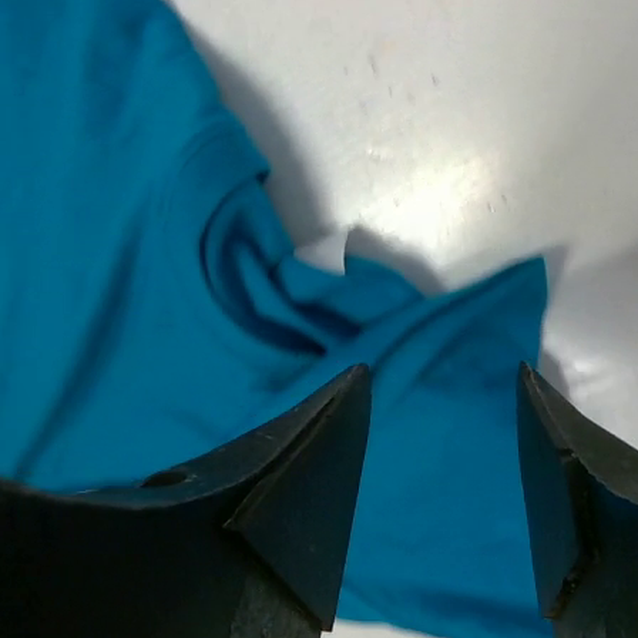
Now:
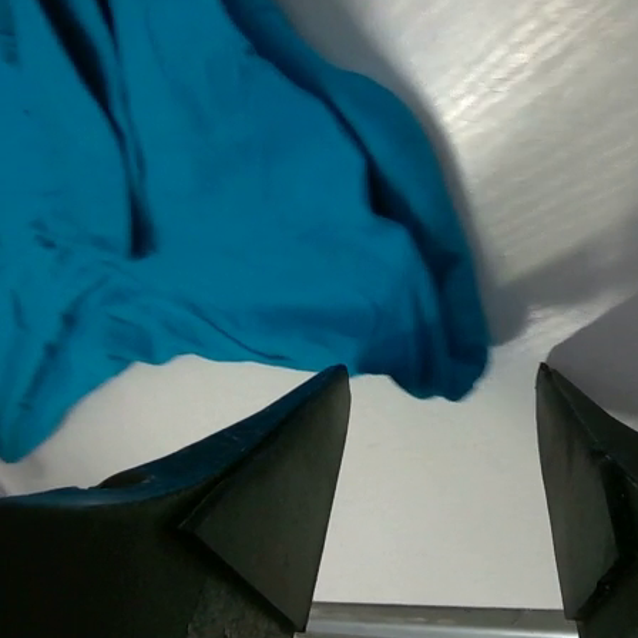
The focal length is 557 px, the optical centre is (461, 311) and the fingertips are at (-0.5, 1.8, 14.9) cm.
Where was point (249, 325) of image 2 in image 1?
[407, 601]
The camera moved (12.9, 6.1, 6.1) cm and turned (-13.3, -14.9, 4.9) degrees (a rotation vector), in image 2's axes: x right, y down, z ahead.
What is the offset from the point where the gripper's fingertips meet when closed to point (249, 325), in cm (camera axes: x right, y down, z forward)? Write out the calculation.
Match in image 1: (407, 601)
Lens distortion: small
With the camera's turn undone = (407, 601) rotated by (13.3, 14.9, -4.9) degrees = (570, 451)
Parallax in x = 570 - 249 = 321 px
Pixels from centre = 570 - 461 = 109 px
Depth = (focal length * move right - pixels from centre * move ahead) / parallax = (557 * 12.9 - 109 * 6.1) / 321 = (7185.3 - 664.9) / 321 = 6520.4 / 321 = 20.3 cm
Right of the camera = (x - centre x) * depth / focal length = (249 - 461) * 20.3 / 557 = -7.7 cm
Down from the camera = (y - centre y) * depth / focal length = (325 - 311) * 20.3 / 557 = 0.5 cm
From the fingertips = (right, down, depth) - fingertips = (-7.7, 0.5, 20.3) - (-0.5, 1.8, 14.9) = (-7.2, -1.3, 5.4) cm
Between the fingers? no
